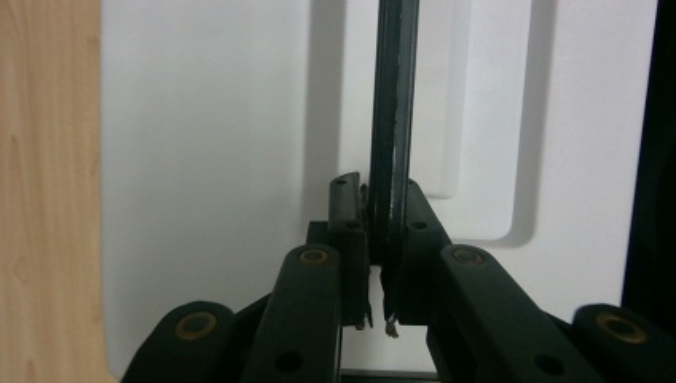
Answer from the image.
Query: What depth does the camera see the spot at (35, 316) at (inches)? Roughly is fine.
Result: 11 in
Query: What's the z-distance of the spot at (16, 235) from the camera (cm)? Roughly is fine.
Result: 26 cm
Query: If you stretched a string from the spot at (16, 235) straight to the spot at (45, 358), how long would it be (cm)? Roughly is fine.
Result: 10 cm
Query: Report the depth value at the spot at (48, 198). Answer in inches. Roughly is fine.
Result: 10 in
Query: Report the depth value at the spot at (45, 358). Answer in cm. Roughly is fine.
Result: 28 cm
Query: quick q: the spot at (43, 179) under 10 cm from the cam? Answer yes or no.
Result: no
